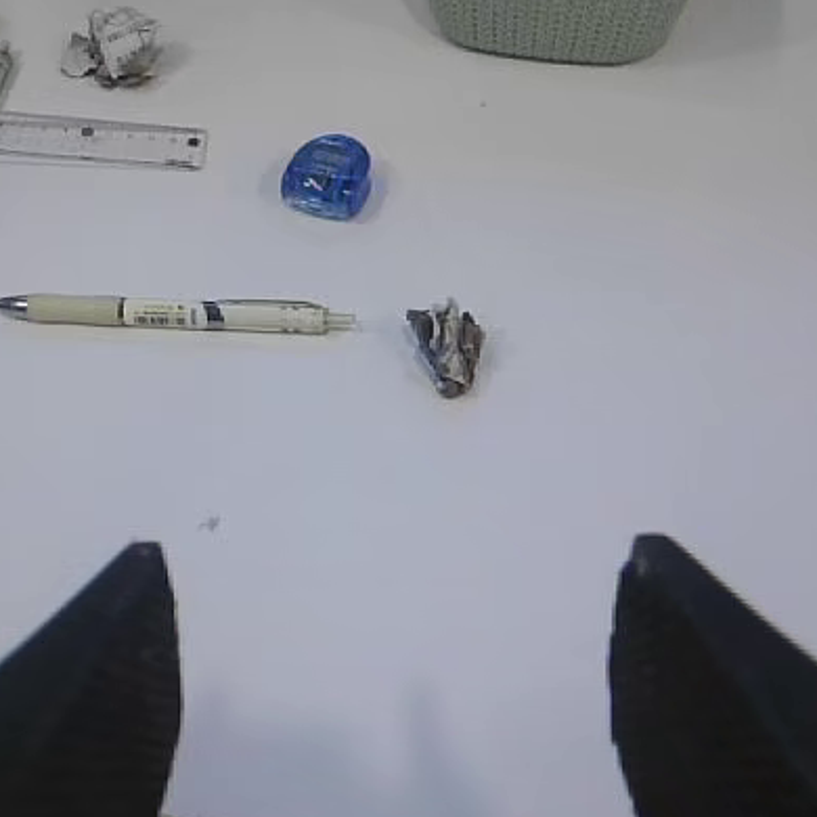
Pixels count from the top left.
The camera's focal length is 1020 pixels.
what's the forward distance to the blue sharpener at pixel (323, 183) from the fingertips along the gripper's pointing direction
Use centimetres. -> Estimated 34.7 cm.
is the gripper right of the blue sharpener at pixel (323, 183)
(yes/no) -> Yes.
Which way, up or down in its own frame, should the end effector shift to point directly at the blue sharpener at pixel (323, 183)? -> Move the gripper down.
